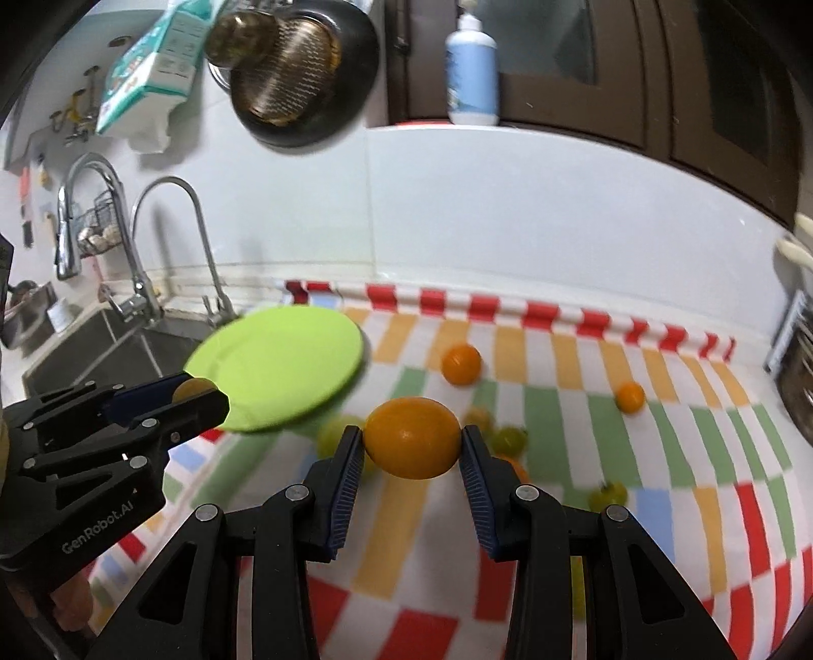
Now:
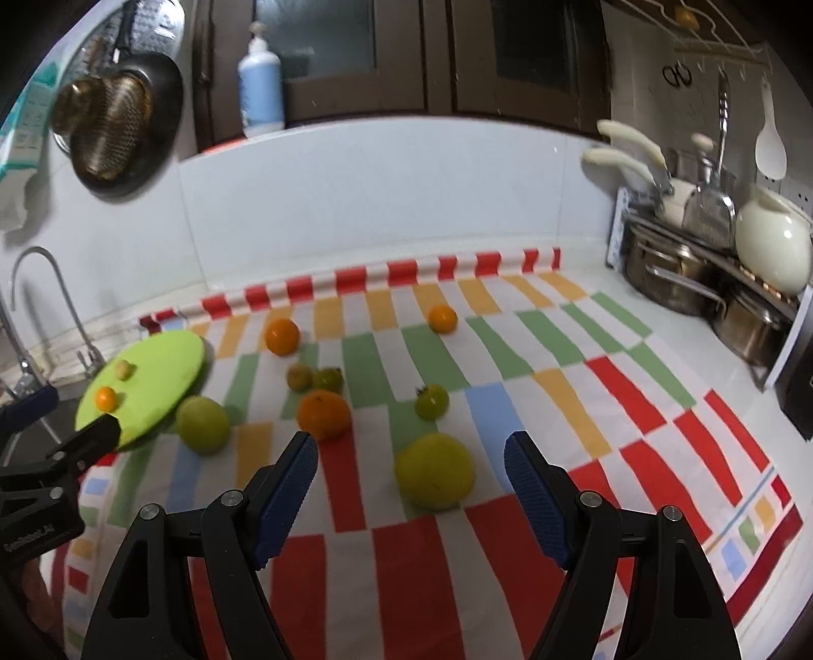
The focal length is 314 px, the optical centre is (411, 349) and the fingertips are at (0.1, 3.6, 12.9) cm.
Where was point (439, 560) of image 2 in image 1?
out of view
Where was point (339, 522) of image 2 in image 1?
[479, 608]
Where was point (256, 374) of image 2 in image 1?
[420, 397]
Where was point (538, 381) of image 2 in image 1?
[697, 497]
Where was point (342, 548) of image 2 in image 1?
[473, 636]
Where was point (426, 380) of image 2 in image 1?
[604, 468]
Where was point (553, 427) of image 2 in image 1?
[694, 552]
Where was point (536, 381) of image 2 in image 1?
[695, 496]
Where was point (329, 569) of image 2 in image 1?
[451, 654]
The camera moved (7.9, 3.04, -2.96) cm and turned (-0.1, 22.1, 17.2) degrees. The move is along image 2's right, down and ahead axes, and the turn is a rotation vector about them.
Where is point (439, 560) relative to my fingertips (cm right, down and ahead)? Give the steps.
Match in image 1: out of view, so can't triangulate
Depth ≈ 16.0 cm
Right of the camera ≈ 1.8 cm
Down from the camera ≈ 12.9 cm
Offset = (right, down, depth) - fingertips = (1.8, 12.9, 16.0) - (0.1, 3.6, 12.9) = (1.7, 9.3, 3.1) cm
Between the fingers? no
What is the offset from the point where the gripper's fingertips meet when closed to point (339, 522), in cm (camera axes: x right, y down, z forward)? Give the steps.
Match in image 1: (479, 608)
Lens distortion: too large to triangulate
Depth ≈ 18.2 cm
Right of the camera ≈ -4.8 cm
Down from the camera ≈ 11.5 cm
Offset = (right, down, depth) - fingertips = (-4.8, 11.5, 18.2) - (0.1, 3.6, 12.9) = (-4.9, 7.9, 5.3) cm
Between the fingers? no
